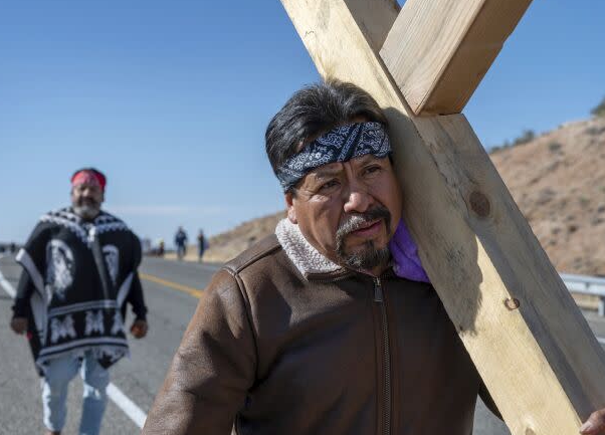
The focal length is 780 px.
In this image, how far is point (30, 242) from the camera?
577 centimetres

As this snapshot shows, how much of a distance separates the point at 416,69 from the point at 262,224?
5484 centimetres

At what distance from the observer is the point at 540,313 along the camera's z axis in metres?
1.41

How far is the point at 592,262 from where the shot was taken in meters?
23.8

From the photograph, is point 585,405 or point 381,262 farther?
point 381,262

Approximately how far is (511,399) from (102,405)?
4.60 m

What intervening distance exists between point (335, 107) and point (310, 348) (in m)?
0.54

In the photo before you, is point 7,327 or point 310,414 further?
point 7,327

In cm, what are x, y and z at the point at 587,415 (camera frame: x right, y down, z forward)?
(50, 34, 134)

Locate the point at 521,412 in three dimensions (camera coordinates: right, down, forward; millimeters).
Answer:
(396, 353, 1397)

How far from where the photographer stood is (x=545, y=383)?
1348mm

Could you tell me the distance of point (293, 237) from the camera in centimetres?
194

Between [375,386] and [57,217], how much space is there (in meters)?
4.54

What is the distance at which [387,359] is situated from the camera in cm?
181

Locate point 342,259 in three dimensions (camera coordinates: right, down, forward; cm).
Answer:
(9, 10, 179)

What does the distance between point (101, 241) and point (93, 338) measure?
703 millimetres

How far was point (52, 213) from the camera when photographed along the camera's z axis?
5882mm

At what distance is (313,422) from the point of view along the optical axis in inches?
70.1

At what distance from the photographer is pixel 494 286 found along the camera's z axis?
1.43 metres

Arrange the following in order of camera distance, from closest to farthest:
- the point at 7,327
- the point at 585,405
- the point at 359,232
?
the point at 585,405, the point at 359,232, the point at 7,327

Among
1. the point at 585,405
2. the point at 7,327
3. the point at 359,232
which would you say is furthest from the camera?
the point at 7,327

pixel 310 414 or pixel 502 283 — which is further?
pixel 310 414

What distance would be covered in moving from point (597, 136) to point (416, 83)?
37.3 metres
